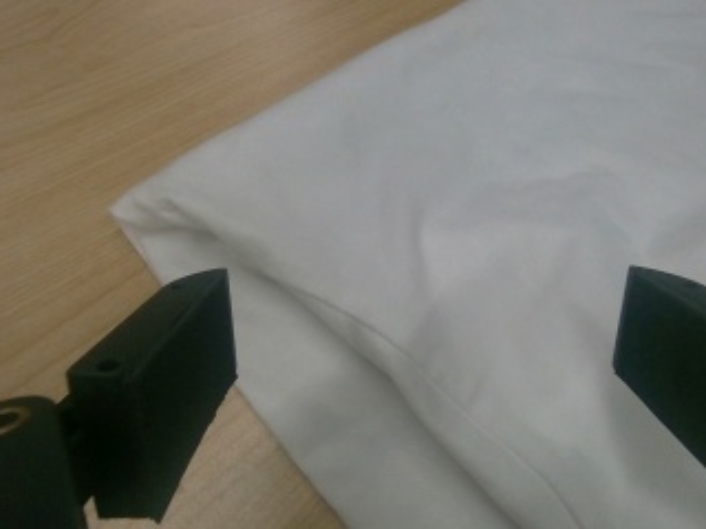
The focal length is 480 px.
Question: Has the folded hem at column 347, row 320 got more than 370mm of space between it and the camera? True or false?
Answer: False.

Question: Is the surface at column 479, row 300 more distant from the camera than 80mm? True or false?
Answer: True.

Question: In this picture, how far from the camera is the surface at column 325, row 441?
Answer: Approximately 138mm.

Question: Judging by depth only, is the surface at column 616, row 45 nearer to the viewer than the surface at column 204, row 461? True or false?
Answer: False.

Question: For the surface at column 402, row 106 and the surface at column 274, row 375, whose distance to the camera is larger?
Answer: The surface at column 402, row 106 sits farther back.

